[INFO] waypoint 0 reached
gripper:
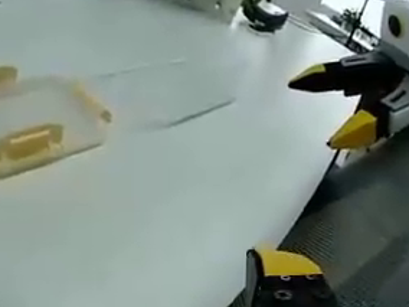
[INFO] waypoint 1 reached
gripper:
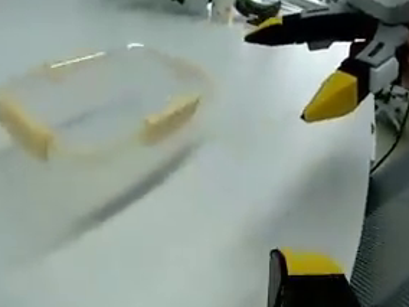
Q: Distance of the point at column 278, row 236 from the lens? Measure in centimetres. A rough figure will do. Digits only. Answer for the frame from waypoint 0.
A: 27
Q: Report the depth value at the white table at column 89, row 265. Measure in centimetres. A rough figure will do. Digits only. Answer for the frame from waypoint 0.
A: 18
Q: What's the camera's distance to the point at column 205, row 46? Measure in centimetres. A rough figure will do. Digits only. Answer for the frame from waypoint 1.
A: 58
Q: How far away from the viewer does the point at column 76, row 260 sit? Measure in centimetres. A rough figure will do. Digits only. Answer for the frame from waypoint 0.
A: 18
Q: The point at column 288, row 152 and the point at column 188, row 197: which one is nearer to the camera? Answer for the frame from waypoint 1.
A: point at column 188, row 197
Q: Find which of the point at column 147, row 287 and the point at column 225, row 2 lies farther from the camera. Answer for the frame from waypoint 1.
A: point at column 225, row 2
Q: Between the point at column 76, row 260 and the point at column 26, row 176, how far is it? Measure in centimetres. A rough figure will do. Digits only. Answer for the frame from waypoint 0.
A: 8
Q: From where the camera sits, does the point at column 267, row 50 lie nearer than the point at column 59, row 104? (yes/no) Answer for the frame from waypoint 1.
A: no
